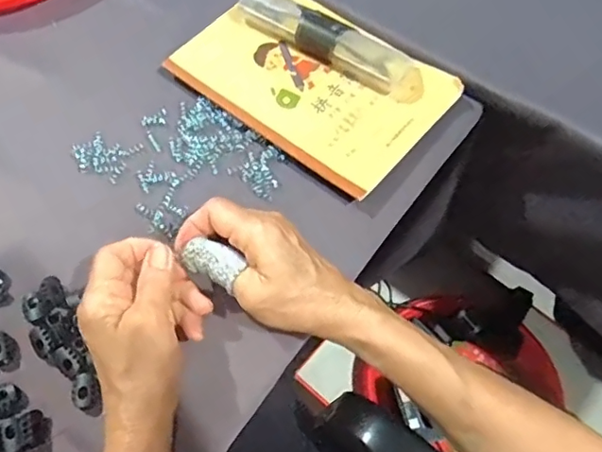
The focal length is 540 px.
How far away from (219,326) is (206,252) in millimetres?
59

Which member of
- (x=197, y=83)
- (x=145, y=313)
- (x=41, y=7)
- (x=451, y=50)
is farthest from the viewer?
(x=451, y=50)

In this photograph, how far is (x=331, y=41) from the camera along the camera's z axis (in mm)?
455

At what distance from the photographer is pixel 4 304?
36.4cm

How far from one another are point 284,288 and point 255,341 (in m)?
0.061

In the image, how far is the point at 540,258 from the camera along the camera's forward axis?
602 mm

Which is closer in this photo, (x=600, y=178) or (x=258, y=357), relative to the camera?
(x=258, y=357)

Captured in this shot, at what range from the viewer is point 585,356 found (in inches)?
30.07

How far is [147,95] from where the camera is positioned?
1.483 feet

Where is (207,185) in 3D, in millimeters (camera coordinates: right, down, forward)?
(-73, -31, 416)

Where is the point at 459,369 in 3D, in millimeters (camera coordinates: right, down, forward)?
(96, 88, 339)

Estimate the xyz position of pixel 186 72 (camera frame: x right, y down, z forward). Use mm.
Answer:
(-97, -130, 456)

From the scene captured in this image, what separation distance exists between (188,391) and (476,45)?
0.613 metres

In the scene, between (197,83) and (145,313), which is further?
(197,83)

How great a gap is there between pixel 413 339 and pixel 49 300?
24.0 centimetres

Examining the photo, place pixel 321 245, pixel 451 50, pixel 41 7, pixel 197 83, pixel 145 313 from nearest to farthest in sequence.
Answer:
1. pixel 145 313
2. pixel 321 245
3. pixel 197 83
4. pixel 41 7
5. pixel 451 50

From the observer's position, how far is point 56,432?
1.072 feet

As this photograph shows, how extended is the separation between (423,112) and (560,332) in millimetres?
481

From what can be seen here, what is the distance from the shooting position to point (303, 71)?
0.465 m

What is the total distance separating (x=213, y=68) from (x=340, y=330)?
0.838 ft

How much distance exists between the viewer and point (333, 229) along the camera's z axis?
1.350 feet

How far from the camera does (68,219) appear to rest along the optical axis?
40.0 centimetres
